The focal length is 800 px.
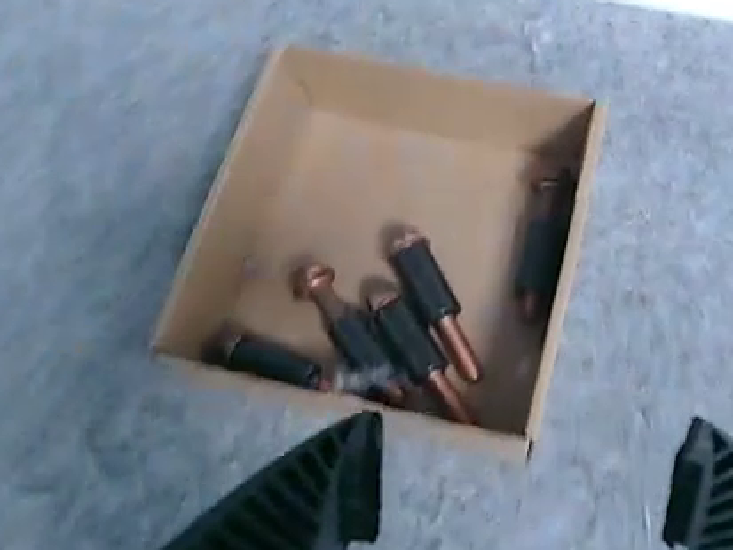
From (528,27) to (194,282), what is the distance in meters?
0.215

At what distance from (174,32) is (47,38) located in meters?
0.071

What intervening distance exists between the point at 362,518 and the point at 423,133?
295 millimetres

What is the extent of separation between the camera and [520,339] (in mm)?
340

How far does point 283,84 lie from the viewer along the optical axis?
37.3 cm

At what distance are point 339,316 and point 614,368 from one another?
0.120 metres

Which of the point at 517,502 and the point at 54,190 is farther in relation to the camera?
the point at 54,190

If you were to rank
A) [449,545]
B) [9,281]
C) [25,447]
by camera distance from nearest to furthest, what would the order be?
[449,545] < [25,447] < [9,281]

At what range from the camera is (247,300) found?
369 millimetres

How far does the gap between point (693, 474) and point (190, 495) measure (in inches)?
10.52

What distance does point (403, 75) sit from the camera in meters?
0.354

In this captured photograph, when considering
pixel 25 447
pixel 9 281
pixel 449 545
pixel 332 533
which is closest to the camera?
pixel 332 533

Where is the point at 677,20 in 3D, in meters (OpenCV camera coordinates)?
(0.158, -0.130, 0.398)

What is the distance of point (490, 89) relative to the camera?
1.125 feet

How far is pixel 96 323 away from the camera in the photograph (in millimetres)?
378

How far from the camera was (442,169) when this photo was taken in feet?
1.250

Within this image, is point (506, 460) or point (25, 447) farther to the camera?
point (25, 447)

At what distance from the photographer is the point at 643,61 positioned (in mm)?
391

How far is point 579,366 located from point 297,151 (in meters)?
0.171

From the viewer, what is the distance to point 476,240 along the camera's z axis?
363mm

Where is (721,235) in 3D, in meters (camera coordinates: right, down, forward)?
(0.159, -0.018, 0.347)

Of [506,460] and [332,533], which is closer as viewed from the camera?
[332,533]

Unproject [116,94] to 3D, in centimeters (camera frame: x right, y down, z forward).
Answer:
(-12.8, -9.3, 43.1)
